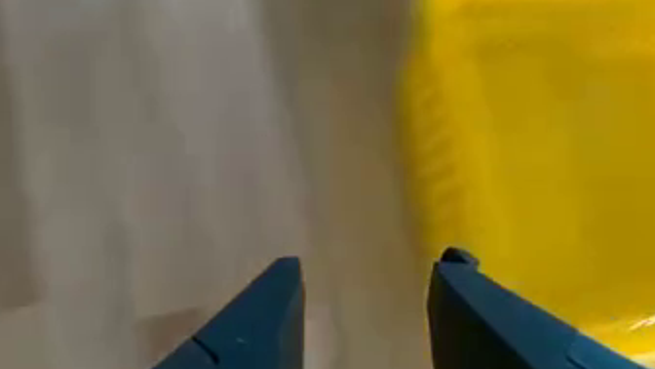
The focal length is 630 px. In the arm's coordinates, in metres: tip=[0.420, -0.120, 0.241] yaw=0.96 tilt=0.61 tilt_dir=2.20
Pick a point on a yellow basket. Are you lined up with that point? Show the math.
Yellow basket: at (652, 153)
Going straight down, the gripper lands at: (226, 303)
Gap right in the picture ≈ 0.264 m
Gap up in the picture ≈ 0.095 m
Picture right, in the arm's axes = (cos(yaw), sin(yaw)) = (cos(0.96), sin(0.96)) = (0.574, 0.819)
Picture up, in the arm's axes = (-sin(yaw), cos(yaw)) = (-0.819, 0.574)
Move = gap right · picture right + gap up · picture up = 0.264 · (0.574, 0.819) + 0.095 · (-0.819, 0.574) = (0.074, 0.271) m
Goal = tip + move = (0.420, -0.120) + (0.074, 0.271) = (0.494, 0.151) m
Distance to move = √(0.074² + 0.271²) = 0.281 m
Lined up (within 0.02 m)? 0.281 ≥ 0.02, so no
